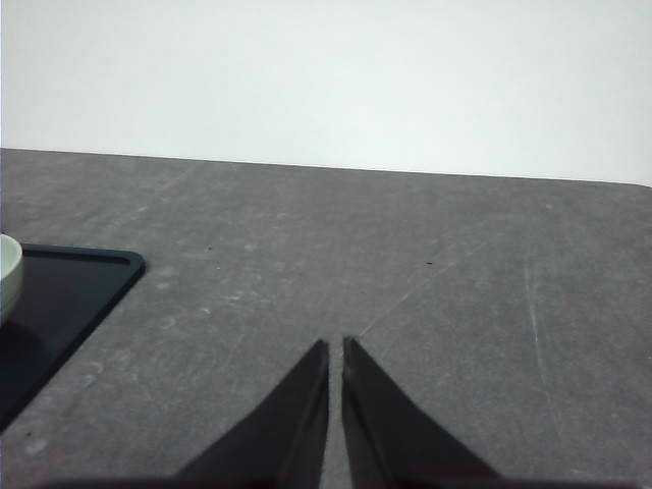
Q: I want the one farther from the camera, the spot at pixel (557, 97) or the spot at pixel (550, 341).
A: spot at pixel (557, 97)
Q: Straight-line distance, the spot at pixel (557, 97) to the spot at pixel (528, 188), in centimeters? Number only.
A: 13.6
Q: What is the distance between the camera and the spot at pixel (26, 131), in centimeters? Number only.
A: 74.6
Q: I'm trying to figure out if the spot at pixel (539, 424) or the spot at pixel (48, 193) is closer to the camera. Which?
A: spot at pixel (539, 424)
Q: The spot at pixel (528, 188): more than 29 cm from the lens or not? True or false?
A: True.
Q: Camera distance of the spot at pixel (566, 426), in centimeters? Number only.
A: 28.7
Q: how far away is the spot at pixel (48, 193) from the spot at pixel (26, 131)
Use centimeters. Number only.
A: 23.5
